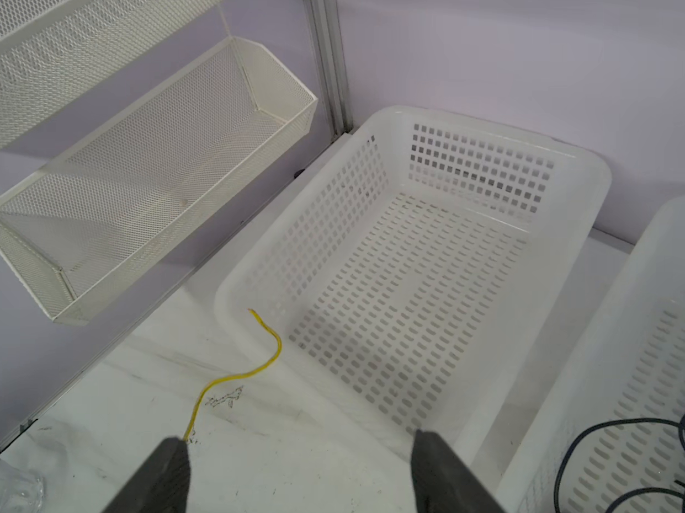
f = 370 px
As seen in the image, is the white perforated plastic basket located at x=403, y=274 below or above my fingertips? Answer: above
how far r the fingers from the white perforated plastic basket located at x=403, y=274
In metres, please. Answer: 0.386 m
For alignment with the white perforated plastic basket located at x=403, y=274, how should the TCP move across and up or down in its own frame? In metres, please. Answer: right 0.136 m, down 0.153 m
